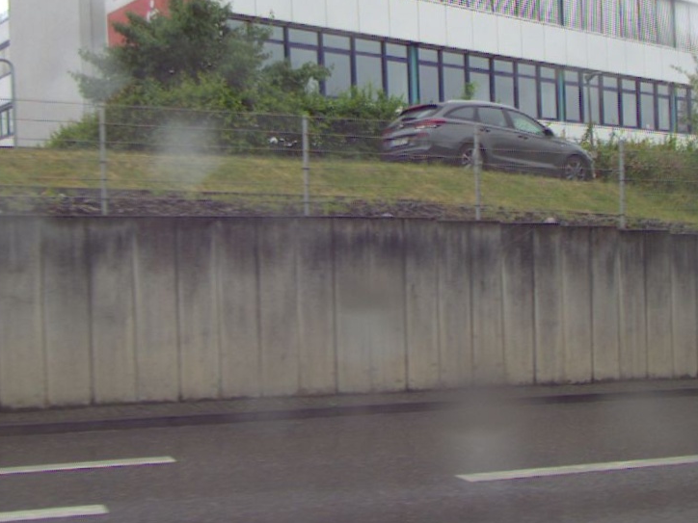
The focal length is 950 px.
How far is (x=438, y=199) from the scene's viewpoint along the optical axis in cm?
1273

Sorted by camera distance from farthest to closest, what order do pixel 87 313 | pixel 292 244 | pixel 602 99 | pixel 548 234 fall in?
pixel 602 99 > pixel 548 234 > pixel 292 244 > pixel 87 313

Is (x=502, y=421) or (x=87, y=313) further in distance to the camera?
(x=502, y=421)

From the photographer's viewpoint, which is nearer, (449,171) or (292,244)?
(292,244)

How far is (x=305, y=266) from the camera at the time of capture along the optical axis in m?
11.5

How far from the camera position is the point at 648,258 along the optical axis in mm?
14160

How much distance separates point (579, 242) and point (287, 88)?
353 inches

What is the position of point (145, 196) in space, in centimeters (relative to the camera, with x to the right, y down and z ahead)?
(-239, -72, 1100)

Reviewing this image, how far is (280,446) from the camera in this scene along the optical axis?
1128cm

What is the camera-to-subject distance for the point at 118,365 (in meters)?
10.4

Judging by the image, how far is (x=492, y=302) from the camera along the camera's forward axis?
1280 centimetres

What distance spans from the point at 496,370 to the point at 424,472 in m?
1.71

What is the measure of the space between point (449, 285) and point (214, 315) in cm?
326

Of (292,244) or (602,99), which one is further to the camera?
(602,99)

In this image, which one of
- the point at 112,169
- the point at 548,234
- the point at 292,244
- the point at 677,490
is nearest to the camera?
the point at 292,244

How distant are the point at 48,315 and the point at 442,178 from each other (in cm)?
697

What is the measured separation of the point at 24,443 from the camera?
388 inches

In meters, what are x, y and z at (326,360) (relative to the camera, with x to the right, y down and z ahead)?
(-0.29, 1.18, 11.65)

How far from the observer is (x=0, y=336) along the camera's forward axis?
9.83 metres

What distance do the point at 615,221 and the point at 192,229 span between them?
632cm

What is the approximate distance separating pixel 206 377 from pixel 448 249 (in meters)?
3.63

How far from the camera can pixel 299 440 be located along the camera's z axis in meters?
11.4

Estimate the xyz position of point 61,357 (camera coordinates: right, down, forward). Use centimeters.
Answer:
(-313, 101, 1012)
